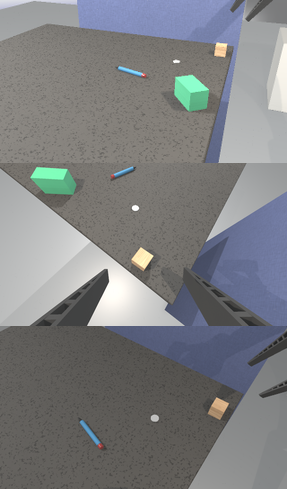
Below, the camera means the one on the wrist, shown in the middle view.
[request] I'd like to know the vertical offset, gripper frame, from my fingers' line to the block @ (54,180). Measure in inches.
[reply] Jog 6.5 in up.
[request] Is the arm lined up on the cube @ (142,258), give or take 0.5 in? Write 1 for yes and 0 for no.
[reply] 0
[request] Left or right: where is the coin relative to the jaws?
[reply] Confirmed: left.
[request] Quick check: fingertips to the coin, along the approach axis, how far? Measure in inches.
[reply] Around 9.1 in forward.
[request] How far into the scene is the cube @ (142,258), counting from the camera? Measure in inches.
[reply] Approximately 8.6 in.
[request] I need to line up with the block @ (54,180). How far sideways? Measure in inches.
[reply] 9.9 in left, more or less.
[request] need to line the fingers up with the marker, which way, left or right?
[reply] The marker? left.
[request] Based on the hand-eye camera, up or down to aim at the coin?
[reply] Up, in its own frame.
